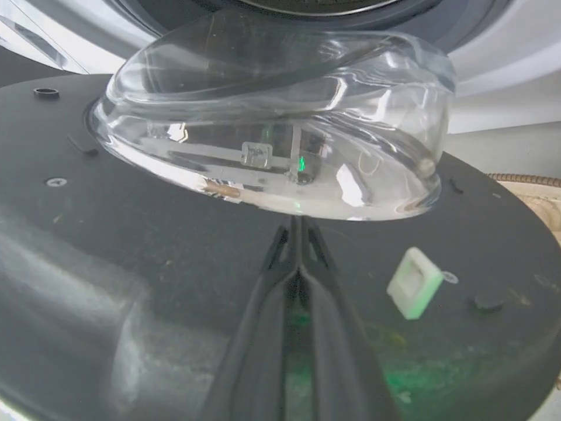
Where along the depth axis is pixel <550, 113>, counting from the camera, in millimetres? 356 mm
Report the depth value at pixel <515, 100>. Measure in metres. 0.337 m
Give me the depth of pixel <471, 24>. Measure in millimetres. 241 mm
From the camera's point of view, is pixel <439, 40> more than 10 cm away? yes
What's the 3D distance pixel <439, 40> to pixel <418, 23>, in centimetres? 4.5 cm
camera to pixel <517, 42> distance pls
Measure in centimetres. 23.7 cm
